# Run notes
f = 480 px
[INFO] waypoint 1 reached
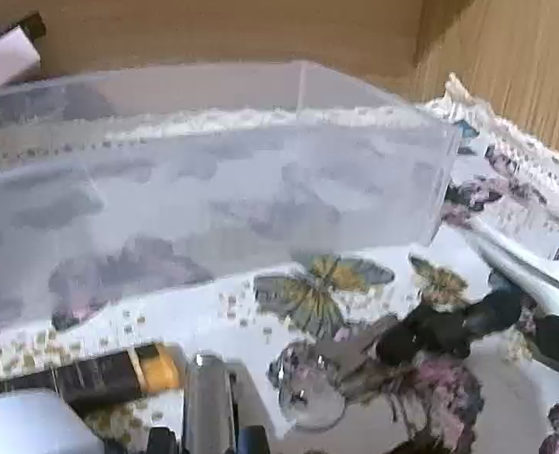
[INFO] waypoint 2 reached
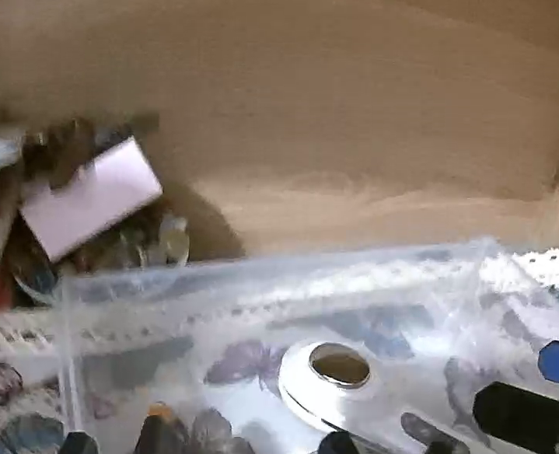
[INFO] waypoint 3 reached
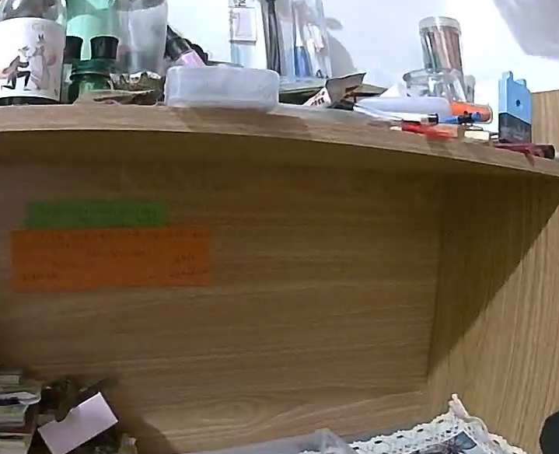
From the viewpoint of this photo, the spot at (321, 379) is 56.9 centimetres away.
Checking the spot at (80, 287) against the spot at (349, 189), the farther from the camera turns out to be the spot at (349, 189).
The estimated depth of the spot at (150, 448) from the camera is 48.1 centimetres.
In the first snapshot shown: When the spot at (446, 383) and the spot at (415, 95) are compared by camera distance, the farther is the spot at (415, 95).
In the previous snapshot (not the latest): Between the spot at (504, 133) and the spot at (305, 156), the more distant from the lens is the spot at (504, 133).
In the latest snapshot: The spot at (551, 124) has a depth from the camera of 45.2 centimetres.
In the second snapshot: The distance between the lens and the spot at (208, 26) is 28.5 centimetres.
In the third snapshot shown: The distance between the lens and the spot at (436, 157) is 35.7 centimetres.
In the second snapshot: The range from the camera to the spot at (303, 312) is 30.6 centimetres.
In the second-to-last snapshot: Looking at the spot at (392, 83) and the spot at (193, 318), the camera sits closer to the spot at (193, 318).
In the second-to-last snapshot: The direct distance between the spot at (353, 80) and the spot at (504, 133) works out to 17.7 centimetres.
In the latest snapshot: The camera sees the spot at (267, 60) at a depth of 47.6 centimetres.
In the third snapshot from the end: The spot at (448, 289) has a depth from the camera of 24.7 centimetres.
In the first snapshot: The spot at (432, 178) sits 26.2 centimetres from the camera.
